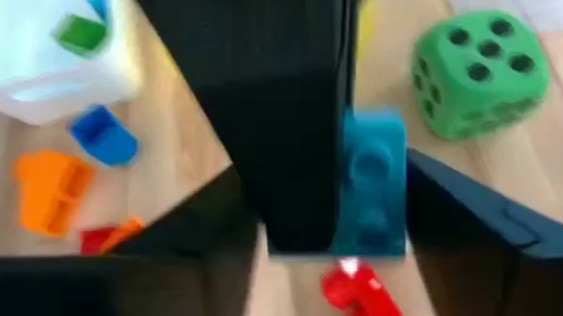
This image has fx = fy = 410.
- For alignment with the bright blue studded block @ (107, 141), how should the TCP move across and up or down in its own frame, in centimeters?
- left by 16.2 centimeters, then down by 8.5 centimeters
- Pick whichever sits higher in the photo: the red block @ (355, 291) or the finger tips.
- the finger tips
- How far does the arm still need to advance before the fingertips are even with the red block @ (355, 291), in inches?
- about 4.7 inches
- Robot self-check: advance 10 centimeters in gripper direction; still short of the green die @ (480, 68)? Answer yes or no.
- yes
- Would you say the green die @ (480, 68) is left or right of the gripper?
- right
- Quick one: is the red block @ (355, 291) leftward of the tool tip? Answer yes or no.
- no
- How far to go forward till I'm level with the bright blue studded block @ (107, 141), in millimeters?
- about 194 millimeters
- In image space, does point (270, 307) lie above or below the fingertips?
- below
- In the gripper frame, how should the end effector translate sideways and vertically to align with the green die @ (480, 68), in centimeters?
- right by 12.0 centimeters, then down by 2.4 centimeters
